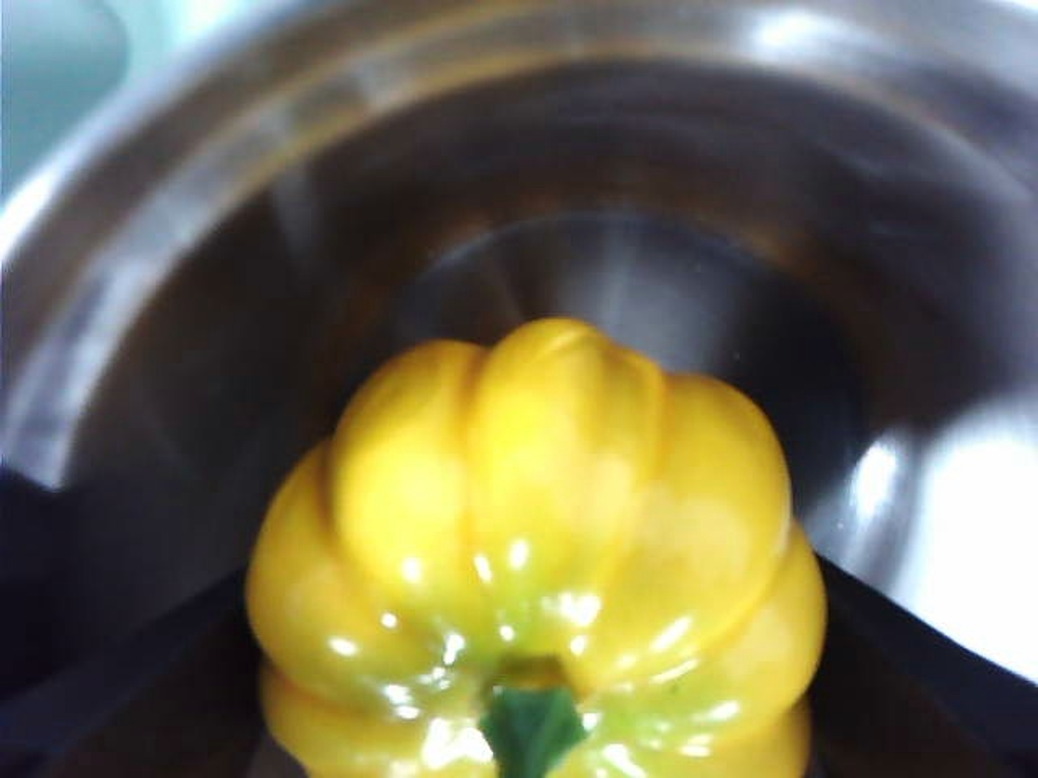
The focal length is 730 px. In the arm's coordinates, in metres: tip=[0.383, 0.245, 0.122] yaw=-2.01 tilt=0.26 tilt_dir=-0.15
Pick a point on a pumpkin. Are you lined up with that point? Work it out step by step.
Pumpkin: at (537, 550)
Going straight down, the gripper lands at: (537, 562)
Gap right in the picture ≈ 0.003 m
Gap up in the picture ≈ 0.019 m
Picture right, in the arm's axes = (cos(yaw), sin(yaw)) = (cos(-2.01), sin(-2.01)) = (-0.425, -0.905)
Picture up, in the arm's axes = (-sin(yaw), cos(yaw)) = (0.905, -0.425)
Move = gap right × picture right + gap up × picture up = 0.003 × (-0.425, -0.905) + 0.019 × (0.905, -0.425) = (0.016, -0.011) m
Target = tip + move = (0.383, 0.245) + (0.016, -0.011) = (0.399, 0.234) m
Distance to move = √(0.016² + (-0.011)²) = 0.019 m
Lined up (within 0.02 m)? 0.019 < 0.02, so yes
